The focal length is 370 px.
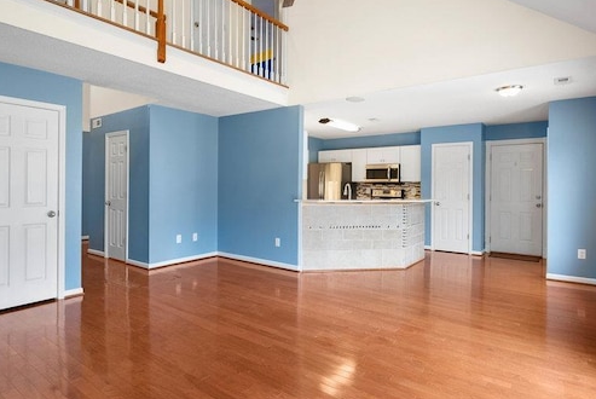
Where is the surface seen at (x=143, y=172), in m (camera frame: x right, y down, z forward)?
(-2.24, -0.40, 5.18)

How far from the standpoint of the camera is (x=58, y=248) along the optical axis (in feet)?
12.5

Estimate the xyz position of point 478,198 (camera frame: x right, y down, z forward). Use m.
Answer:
(3.11, -0.03, 6.56)

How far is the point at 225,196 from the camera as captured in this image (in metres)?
6.01

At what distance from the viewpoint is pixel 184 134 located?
555 centimetres

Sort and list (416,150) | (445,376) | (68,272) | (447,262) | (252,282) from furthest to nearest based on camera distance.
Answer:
(416,150)
(447,262)
(252,282)
(68,272)
(445,376)

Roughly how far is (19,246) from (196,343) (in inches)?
85.5

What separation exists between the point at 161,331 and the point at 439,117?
5.16 metres

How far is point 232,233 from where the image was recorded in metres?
5.94

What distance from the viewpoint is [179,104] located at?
5078mm

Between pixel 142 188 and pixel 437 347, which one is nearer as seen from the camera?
pixel 437 347

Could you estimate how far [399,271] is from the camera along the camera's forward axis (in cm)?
527

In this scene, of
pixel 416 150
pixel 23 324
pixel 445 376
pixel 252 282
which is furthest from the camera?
pixel 416 150

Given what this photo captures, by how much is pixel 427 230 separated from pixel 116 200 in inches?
215

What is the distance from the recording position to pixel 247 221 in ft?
18.9

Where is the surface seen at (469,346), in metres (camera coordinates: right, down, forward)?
(1.30, 1.11, 2.95)

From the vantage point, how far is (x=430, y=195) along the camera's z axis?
7.01m

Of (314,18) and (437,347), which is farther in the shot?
(314,18)

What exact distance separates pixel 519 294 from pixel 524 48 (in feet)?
8.68

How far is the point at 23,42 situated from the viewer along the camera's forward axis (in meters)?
2.76

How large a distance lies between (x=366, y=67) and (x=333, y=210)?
195 centimetres

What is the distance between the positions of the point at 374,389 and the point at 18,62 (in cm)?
404

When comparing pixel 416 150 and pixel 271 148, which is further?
pixel 416 150
